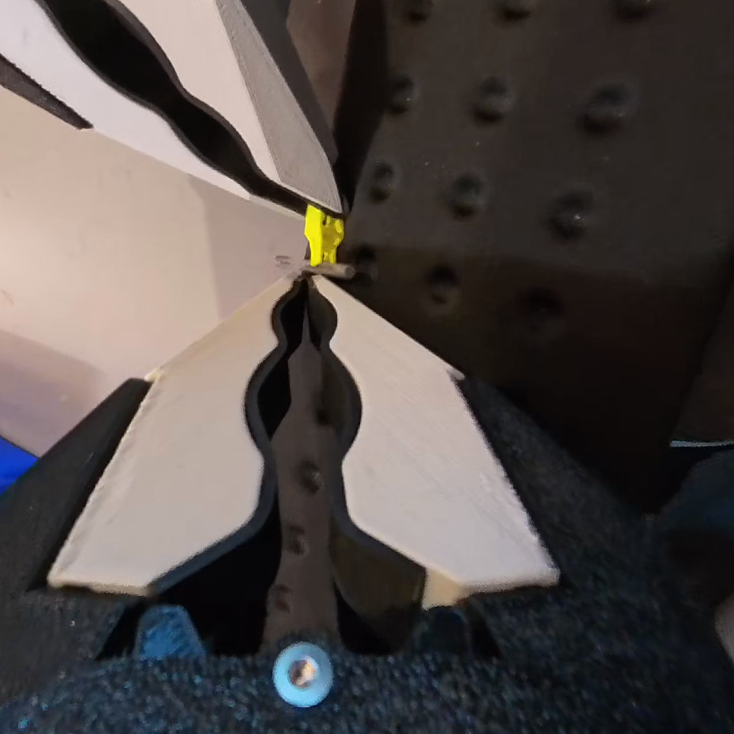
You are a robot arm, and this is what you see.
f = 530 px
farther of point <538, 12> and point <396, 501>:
point <538, 12>
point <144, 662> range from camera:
52 mm
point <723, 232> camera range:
107 mm
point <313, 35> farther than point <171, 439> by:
79 mm
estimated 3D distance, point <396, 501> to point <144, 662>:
36 mm
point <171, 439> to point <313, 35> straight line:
142 mm
